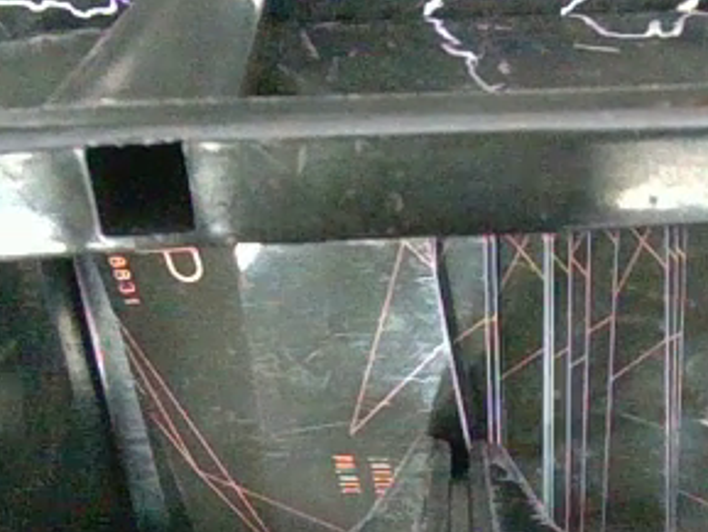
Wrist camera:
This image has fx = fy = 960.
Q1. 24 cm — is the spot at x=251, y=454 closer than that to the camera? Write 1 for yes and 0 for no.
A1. 1

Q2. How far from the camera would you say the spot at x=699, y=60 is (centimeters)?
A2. Approx. 12.6 cm

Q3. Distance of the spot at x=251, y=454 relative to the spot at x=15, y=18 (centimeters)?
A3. Approx. 7.3 cm

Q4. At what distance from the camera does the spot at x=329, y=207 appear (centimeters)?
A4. Approx. 7.0 cm

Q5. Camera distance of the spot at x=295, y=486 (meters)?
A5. Approx. 0.159 m

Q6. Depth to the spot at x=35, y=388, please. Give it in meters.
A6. Approx. 0.141 m

